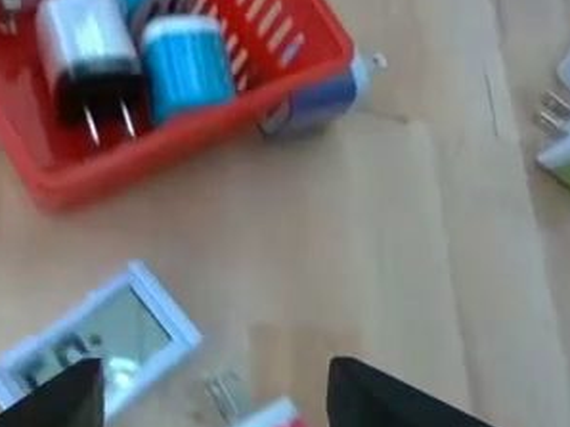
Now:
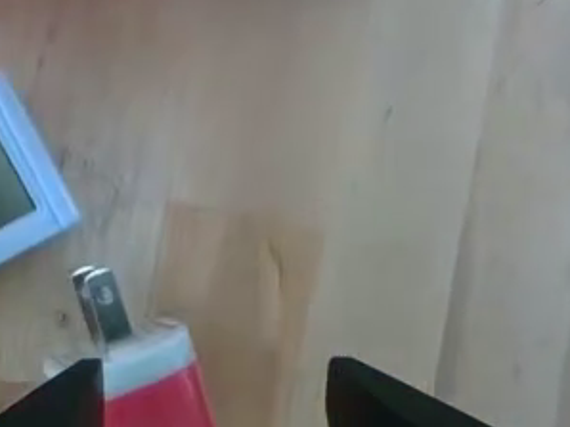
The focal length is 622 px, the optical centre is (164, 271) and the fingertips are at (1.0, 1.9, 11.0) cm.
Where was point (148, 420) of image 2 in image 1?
out of view
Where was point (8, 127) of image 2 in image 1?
[147, 290]
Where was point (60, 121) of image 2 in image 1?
[174, 284]
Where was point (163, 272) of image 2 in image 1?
[259, 370]
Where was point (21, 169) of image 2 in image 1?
[159, 315]
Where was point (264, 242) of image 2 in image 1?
[323, 340]
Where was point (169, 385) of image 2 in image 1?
out of view
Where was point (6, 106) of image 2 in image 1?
[144, 277]
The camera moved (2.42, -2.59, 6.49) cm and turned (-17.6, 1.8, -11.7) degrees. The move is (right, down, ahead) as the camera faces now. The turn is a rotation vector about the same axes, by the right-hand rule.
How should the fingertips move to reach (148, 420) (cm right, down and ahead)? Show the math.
In image 1: out of view, so can't triangulate
Depth by eye ~ 11.9 cm
Right of the camera = (x - centre x) * depth / focal length = (148 - 164) * 11.9 / 622 = -0.3 cm
Down from the camera = (y - centre y) * depth / focal length = (420 - 271) * 11.9 / 622 = 2.9 cm
From the fingertips = (right, down, depth) - fingertips = (-0.3, 2.9, 11.9) - (1.0, 1.9, 11.0) = (-1.3, 1.0, 0.9) cm
Would closing now pinch that exact spot? maybe
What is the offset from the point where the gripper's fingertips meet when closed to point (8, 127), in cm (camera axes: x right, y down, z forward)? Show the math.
In image 1: (147, 290)
Lens distortion: small
Without the rotation = (147, 290) rotated by (17.6, -1.8, 11.7) degrees = (143, 89)
Parallax in x = 143 - 8 = 135 px
Pixels from centre = 143 - 164 = -21 px
Depth = (focal length * move right - pixels from centre * move ahead) / parallax = (622 * 2.42 - (-21) * 6.49) / 135 = (1505.24 - (-136.29)) / 135 = 1641.53 / 135 = 12.2 cm
Right of the camera = (x - centre x) * depth / focal length = (8 - 164) * 12.2 / 622 = -3.1 cm
Down from the camera = (y - centre y) * depth / focal length = (127 - 271) * 12.2 / 622 = -2.8 cm
From the fingertips = (right, down, depth) - fingertips = (-3.1, -2.8, 12.2) - (1.0, 1.9, 11.0) = (-4.1, -4.7, 1.2) cm
Would closing now pinch that exact spot? no
